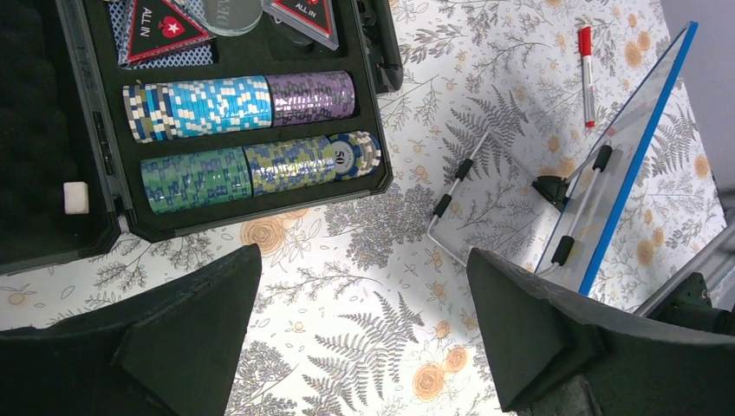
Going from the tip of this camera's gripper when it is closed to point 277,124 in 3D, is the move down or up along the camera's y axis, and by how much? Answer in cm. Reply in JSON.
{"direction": "up", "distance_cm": 8.8}

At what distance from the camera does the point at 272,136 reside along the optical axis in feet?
0.957

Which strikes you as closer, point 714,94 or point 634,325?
point 634,325

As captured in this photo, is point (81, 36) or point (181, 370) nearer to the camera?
point (181, 370)

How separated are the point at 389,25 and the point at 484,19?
6.02 inches

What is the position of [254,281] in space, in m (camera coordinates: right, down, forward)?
(-0.045, 0.027, 0.144)

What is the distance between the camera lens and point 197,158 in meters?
0.261

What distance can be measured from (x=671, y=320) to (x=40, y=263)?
0.730 metres

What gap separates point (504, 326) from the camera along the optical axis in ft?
0.352

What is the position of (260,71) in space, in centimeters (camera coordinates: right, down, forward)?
(-8.4, -10.8, 28.6)

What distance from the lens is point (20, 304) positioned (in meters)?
0.268

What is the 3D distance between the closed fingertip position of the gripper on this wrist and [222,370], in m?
0.063

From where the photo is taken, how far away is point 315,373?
0.352m

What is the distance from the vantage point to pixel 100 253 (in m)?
0.236

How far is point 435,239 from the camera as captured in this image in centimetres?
41.0

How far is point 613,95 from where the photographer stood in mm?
546

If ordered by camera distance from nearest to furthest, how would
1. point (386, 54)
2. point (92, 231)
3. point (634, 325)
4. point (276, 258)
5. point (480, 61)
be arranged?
point (634, 325) < point (92, 231) < point (276, 258) < point (386, 54) < point (480, 61)

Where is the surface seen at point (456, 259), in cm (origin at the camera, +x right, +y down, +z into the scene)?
(9.7, 5.3, 41.7)

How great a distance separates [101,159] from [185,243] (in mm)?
94

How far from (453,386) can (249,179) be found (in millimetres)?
317

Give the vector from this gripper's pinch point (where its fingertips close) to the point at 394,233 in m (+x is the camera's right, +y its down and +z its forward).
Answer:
(0.029, 0.004, 0.243)

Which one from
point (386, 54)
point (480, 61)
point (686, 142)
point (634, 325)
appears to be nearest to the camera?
point (634, 325)

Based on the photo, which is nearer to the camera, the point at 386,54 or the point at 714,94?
the point at 386,54

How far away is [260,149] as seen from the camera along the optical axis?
279 millimetres

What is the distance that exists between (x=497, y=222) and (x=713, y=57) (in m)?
0.536

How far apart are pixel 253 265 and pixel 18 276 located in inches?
9.76

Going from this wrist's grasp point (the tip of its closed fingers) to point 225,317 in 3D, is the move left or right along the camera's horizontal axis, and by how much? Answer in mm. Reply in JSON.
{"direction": "left", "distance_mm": 42}
